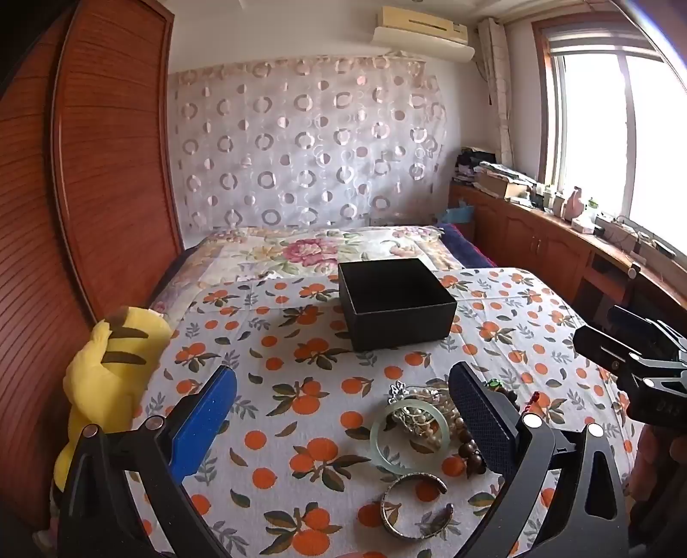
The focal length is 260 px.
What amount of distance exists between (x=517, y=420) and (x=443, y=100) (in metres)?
2.532

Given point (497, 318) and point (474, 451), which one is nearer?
point (474, 451)

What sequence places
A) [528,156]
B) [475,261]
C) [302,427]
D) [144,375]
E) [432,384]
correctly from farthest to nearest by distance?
[528,156] > [475,261] > [144,375] > [432,384] > [302,427]

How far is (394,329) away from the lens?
0.299m

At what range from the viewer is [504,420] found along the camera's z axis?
0.062m

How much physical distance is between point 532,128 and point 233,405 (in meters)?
2.434

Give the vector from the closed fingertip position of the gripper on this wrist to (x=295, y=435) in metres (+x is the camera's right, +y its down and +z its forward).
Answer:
(-0.044, 0.098, 0.086)

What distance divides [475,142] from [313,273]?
2.082 m

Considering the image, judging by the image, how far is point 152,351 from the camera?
0.436 meters

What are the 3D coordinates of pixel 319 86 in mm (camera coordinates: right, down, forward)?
(-183, -1614, 1608)

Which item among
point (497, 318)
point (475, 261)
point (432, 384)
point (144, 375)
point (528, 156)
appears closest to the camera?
point (432, 384)

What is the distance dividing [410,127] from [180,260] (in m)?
1.961

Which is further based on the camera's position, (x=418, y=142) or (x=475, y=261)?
(x=418, y=142)

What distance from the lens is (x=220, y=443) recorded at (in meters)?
0.201

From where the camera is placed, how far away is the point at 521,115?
1.428 metres

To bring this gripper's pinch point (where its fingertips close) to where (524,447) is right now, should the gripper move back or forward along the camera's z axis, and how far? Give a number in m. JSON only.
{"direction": "back", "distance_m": 0.079}

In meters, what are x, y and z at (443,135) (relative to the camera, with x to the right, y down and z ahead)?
(0.884, -1.372, 1.899)

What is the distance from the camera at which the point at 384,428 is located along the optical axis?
0.222 metres

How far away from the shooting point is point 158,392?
24.0 centimetres

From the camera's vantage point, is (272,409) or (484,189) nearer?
(272,409)

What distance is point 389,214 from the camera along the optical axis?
2233 mm

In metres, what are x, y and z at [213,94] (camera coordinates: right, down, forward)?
(-1.043, -1.586, 1.486)

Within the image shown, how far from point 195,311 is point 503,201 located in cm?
188.8

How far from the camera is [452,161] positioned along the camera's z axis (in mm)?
2037

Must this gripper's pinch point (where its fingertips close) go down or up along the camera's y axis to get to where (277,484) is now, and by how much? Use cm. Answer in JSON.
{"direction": "down", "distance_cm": 12.6}

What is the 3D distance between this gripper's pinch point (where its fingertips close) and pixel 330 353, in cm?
18.4

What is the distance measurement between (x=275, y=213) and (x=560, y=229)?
2087mm
